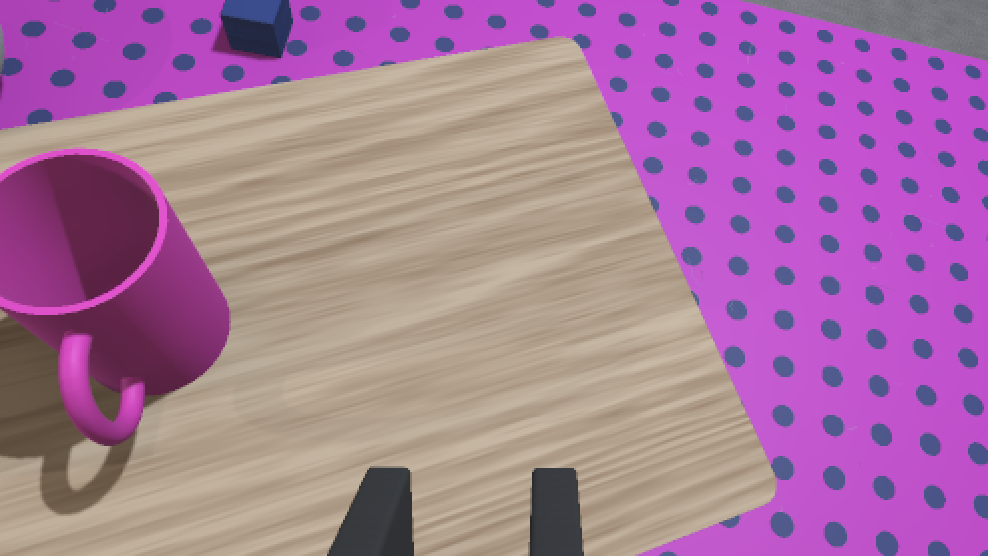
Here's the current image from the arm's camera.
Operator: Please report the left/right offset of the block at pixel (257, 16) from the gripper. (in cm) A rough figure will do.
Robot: It's 16 cm to the left.
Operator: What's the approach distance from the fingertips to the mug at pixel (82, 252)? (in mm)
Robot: I'd say 257 mm.
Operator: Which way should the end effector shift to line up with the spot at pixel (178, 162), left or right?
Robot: Left, no doubt.
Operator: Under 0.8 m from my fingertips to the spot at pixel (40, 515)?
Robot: yep
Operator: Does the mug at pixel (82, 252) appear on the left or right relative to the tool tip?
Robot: Left!
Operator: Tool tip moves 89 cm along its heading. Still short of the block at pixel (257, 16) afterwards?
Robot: nope
